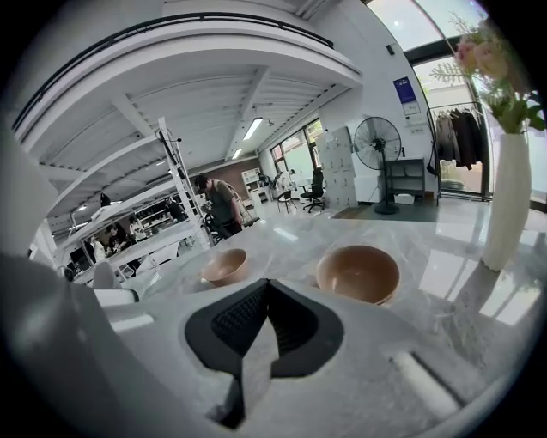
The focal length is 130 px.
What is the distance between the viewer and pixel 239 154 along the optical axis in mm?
4924

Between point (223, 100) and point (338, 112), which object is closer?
point (223, 100)

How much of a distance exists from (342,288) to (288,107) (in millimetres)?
4115

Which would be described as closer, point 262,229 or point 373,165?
point 262,229

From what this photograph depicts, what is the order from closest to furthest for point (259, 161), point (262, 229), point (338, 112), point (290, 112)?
1. point (262, 229)
2. point (338, 112)
3. point (290, 112)
4. point (259, 161)

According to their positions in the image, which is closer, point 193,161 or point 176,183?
point 176,183

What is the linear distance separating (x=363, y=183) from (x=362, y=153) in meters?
0.580

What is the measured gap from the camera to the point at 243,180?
5.339m

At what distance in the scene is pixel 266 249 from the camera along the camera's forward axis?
39.7cm

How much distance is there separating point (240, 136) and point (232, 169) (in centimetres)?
172.6

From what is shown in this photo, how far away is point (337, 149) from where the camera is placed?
2.486m

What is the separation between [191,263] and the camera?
1.446 ft

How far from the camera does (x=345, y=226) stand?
0.377m

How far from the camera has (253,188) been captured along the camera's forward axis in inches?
207.63

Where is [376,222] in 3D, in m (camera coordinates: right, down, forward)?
(0.311, 0.010, 0.336)

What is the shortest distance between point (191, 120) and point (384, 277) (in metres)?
3.419

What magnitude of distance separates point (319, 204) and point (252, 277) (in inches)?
144.76

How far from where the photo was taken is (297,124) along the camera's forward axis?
365.4 centimetres

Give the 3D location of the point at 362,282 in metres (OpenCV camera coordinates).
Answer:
(0.151, 0.108, 0.183)

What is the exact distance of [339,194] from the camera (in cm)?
294.9

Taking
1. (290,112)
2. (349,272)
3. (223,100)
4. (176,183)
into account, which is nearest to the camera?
(349,272)

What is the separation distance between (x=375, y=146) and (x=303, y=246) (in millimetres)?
2159

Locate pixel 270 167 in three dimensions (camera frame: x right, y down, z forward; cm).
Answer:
(-13.8, -216.9, 519.1)
